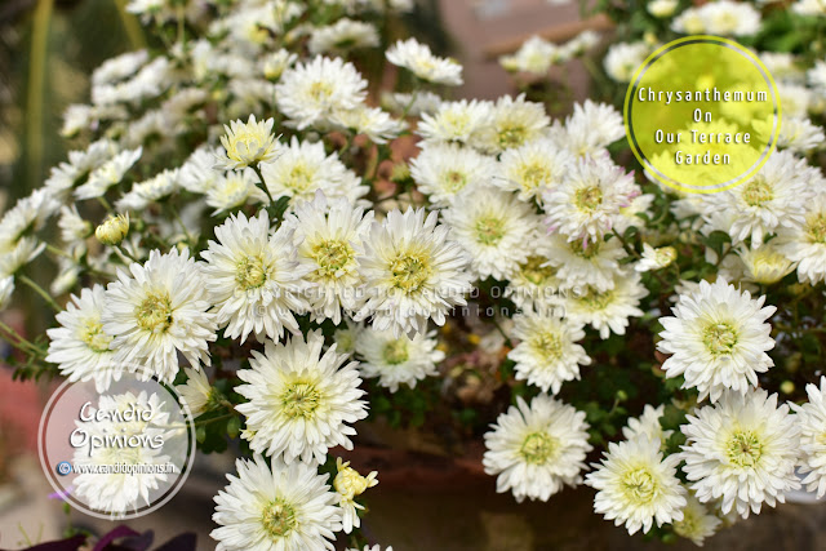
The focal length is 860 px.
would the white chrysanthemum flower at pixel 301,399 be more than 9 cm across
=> no
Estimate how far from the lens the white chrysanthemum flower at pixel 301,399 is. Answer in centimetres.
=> 36
